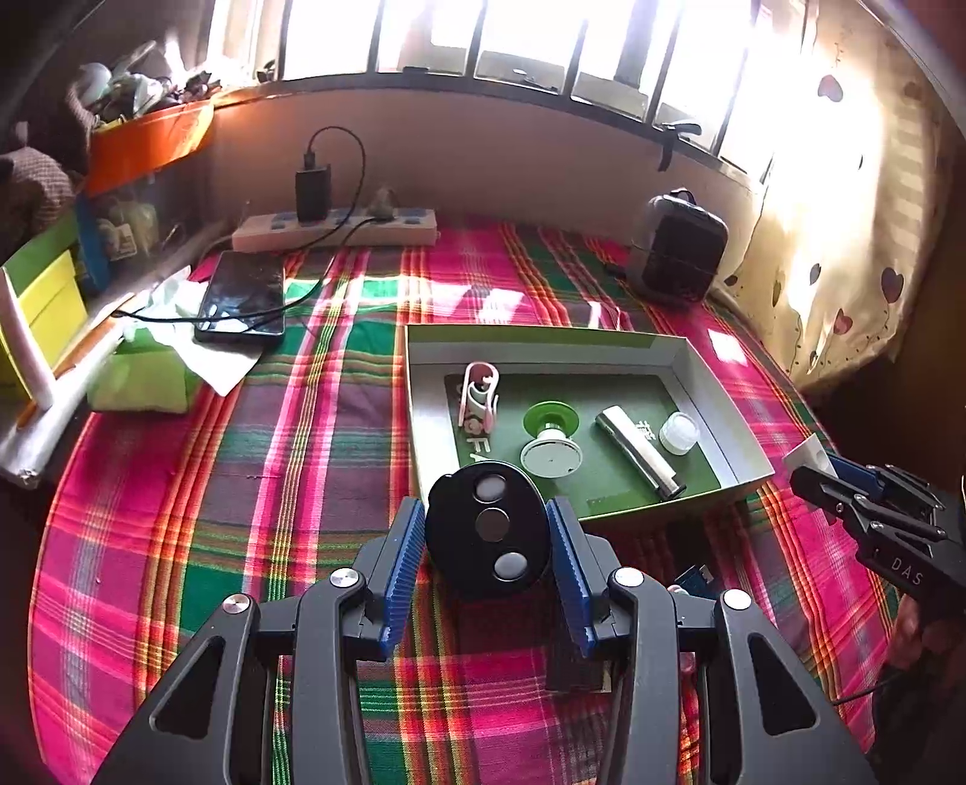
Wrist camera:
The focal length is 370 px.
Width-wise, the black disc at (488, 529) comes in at 39 mm.
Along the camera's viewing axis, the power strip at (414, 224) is 393 mm out.
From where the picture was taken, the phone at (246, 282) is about 275 mm away.
